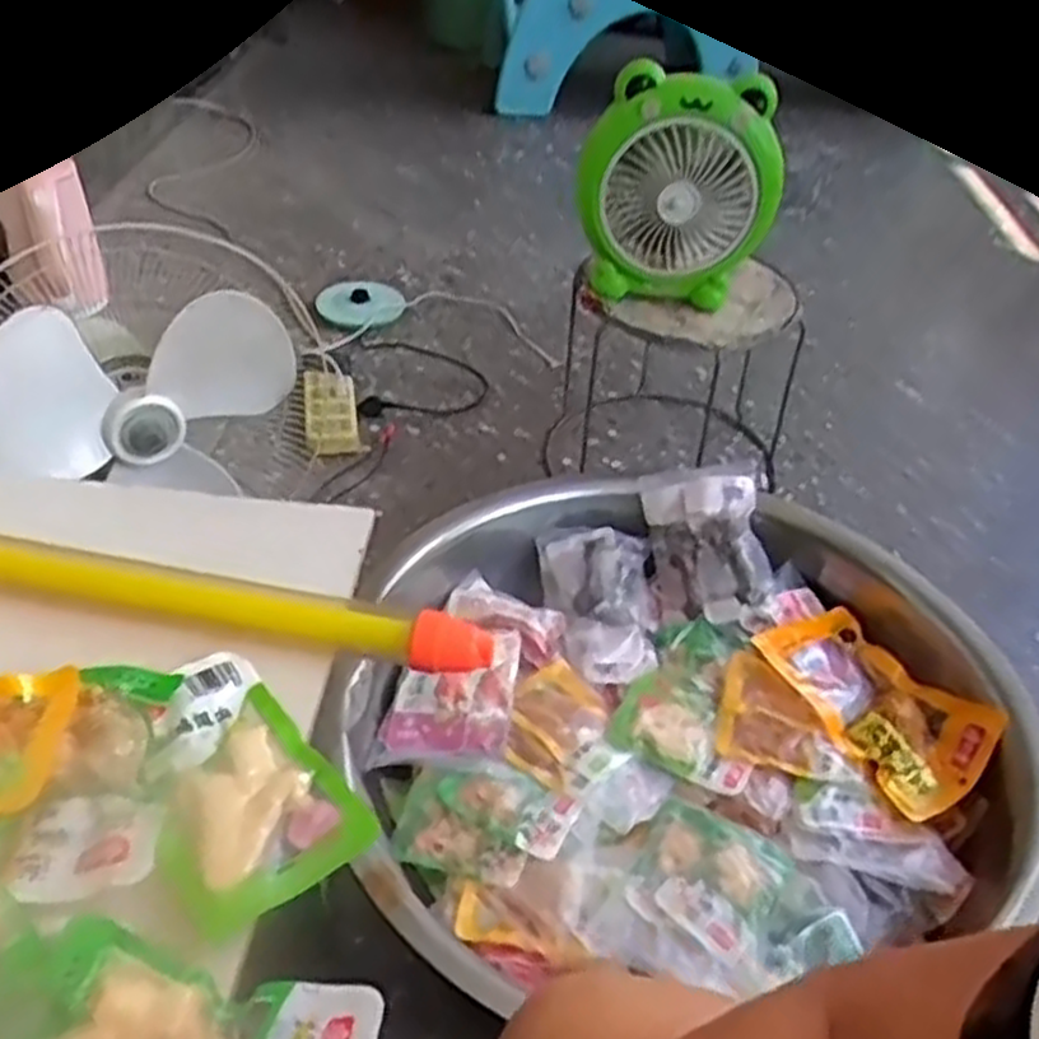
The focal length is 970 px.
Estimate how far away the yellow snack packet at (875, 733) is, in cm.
95.6
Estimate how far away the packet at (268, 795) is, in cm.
43.8
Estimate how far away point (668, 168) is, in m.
1.114
